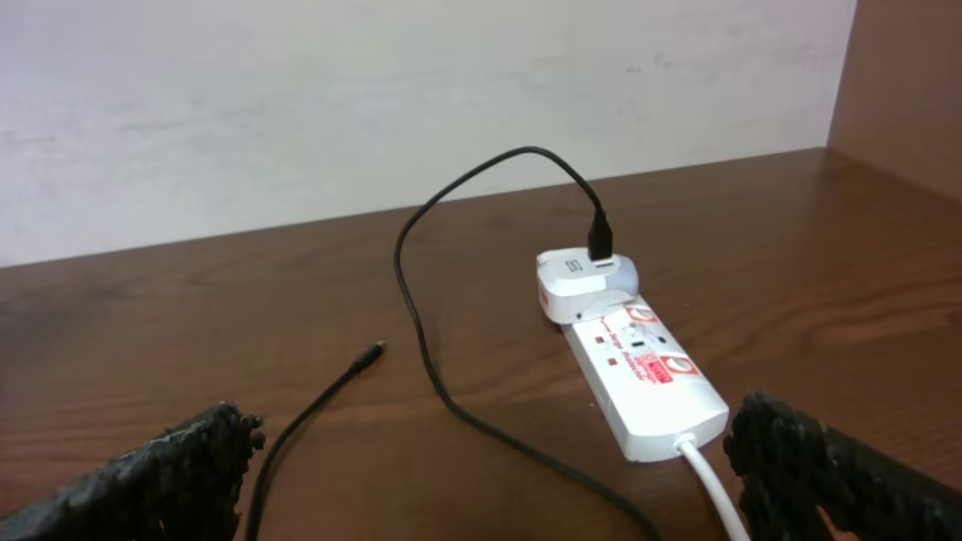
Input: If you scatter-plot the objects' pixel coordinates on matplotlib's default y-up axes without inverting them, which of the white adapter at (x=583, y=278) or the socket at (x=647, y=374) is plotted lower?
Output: The white adapter.
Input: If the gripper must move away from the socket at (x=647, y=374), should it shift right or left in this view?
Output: Left.
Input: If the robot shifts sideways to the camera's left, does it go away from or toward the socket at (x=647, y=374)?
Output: Away from.
